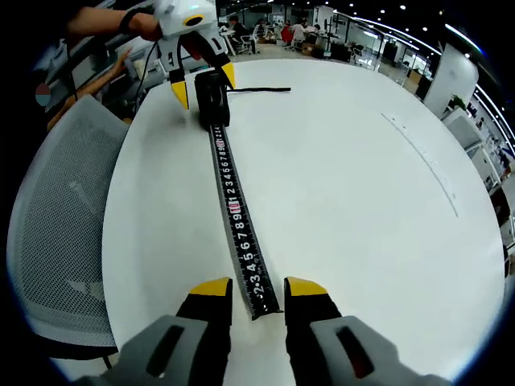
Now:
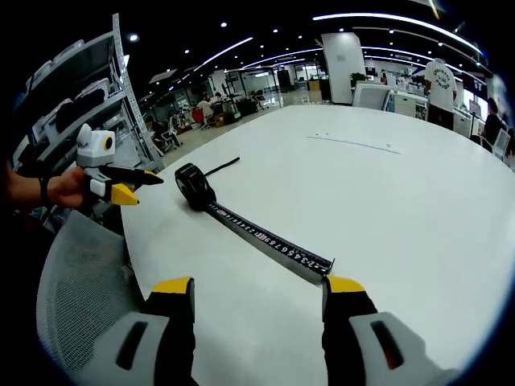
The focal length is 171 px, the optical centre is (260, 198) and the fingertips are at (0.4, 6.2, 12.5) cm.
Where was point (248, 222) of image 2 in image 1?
[236, 176]
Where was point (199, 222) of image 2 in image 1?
[194, 142]
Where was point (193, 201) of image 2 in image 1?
[203, 114]
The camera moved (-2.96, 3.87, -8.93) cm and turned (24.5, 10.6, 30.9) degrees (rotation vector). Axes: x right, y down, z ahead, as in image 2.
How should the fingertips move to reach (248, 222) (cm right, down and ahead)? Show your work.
In image 1: (236, 176)
Lens distortion: small
Without the rotation = (236, 176) rotated by (-24.5, -10.6, -30.9) degrees = (213, 275)
Disparity in y = 275 − 222 = 53 px
Pixels from centre = 275 − 198 = 77 px
Depth = (focal length × move down − pixels from centre × move ahead) ÷ disparity = (171 × 3.87 − 77 × (-8.93)) ÷ 53 = (661.77 − (-687.61)) ÷ 53 = 1349.38 ÷ 53 = 25.5 cm
Right of the camera = (x − centre x) × depth ÷ focal length = (248 − 260) × 25.5 ÷ 171 = -1.8 cm
Down from the camera = (y − centre y) × depth ÷ focal length = (222 − 198) × 25.5 ÷ 171 = 3.6 cm
From the fingertips = (right, down, depth) − fingertips = (-1.8, 3.6, 25.5) − (0.4, 6.2, 12.5) = (-2.2, -2.6, 13.0) cm
Would closing now pinch that exact spot? no
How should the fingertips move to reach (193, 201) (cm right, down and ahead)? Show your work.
In image 1: (203, 114)
Lens distortion: too large to triangulate
Depth by eye ≈ 32.9 cm
Right of the camera ≈ -13.8 cm
Down from the camera ≈ 0.6 cm
From the fingertips = (right, down, depth) − fingertips = (-13.8, 0.6, 32.9) − (0.4, 6.2, 12.5) = (-14.2, -5.6, 20.4) cm
Would closing now pinch that exact spot? no
